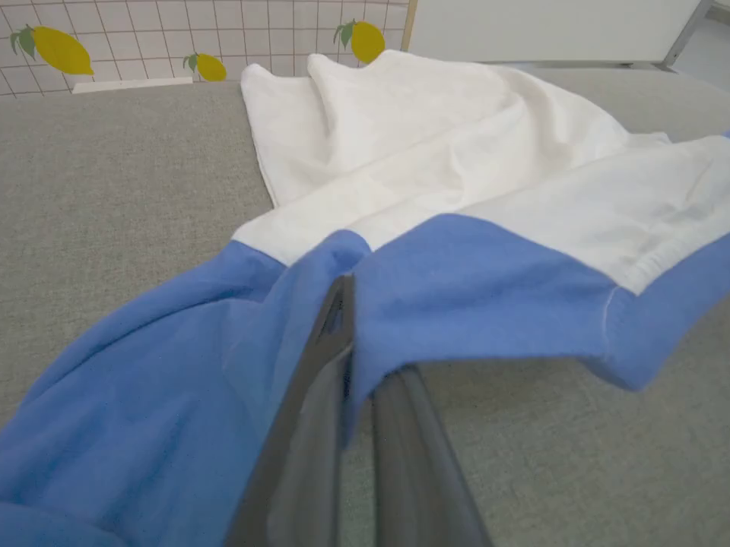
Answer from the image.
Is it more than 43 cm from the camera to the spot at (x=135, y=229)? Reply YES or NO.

NO

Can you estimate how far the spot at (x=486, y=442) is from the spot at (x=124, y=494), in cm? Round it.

14

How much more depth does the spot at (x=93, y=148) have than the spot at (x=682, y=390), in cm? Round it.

5

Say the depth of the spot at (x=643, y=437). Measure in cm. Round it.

18

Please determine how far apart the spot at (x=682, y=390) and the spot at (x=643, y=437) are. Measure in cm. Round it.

4

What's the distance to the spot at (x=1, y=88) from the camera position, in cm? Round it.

63

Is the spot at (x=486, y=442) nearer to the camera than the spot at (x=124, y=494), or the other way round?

spot at (x=124, y=494)

